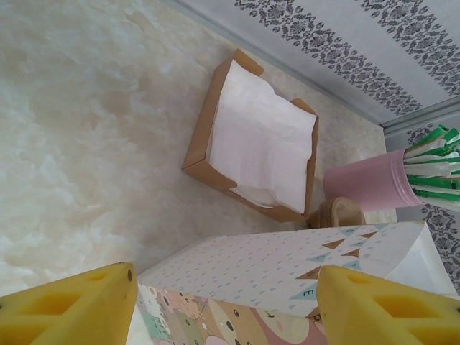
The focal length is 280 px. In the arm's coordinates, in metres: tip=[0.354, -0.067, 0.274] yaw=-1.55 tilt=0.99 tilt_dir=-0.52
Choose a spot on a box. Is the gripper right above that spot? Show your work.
Box: pixel (195, 165)
Where the gripper would land: (71, 274)
Error right in the picture ≈ 0.118 m
Error up in the picture ≈ 0.136 m
Picture right, in the arm's axes = (cos(yaw), sin(yaw)) = (cos(-1.55), sin(-1.55)) = (0.021, -1.000)
Picture up, in the arm's axes = (-sin(yaw), cos(yaw)) = (1.000, 0.021)
Move = error right × picture right + error up × picture up = 0.118 × (0.021, -1.000) + 0.136 × (1.000, 0.021) = (0.138, -0.115) m
New position = tip + move = (0.354, -0.067) + (0.138, -0.115) = (0.492, -0.182) m
Length of the move = √(0.138² + (-0.115)²) = 0.180 m
Lined up (within 0.02 m)? 0.180 ≥ 0.02, so no
